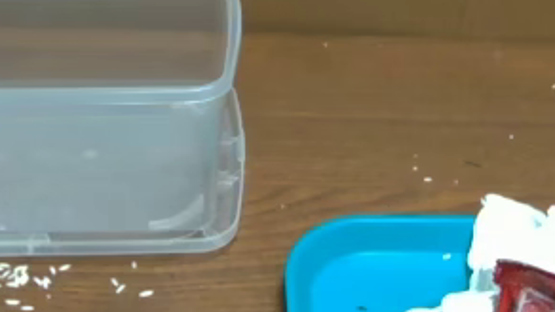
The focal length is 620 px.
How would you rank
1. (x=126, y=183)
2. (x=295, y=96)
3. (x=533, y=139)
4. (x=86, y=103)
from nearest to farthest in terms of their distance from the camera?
1. (x=86, y=103)
2. (x=126, y=183)
3. (x=533, y=139)
4. (x=295, y=96)

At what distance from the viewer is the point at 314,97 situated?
512mm

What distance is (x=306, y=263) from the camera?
341mm

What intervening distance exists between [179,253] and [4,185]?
0.338ft

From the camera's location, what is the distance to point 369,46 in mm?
596

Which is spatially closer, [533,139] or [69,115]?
[69,115]

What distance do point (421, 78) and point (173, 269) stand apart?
0.987 ft

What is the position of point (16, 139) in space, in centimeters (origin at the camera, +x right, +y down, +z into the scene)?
(-13.5, -0.9, 31.5)

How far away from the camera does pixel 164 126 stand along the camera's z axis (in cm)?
31.4

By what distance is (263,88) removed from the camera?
0.52 m

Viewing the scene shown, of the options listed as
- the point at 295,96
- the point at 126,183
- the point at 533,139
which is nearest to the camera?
the point at 126,183

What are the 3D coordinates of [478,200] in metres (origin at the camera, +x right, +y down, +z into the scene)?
(0.129, 0.028, 0.404)

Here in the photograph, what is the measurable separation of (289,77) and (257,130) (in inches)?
3.72

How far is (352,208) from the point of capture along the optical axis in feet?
1.30

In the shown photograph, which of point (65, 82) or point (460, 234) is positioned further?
point (65, 82)

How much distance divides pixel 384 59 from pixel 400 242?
25.7 cm

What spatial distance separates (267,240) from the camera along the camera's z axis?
369 millimetres

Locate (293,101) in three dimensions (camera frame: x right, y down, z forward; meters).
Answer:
(0.013, -0.045, 0.505)

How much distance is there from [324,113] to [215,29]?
109 millimetres

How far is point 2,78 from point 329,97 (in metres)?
0.26

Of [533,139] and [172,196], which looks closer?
[172,196]

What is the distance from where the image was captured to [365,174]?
0.43 m

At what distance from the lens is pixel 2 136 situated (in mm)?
313
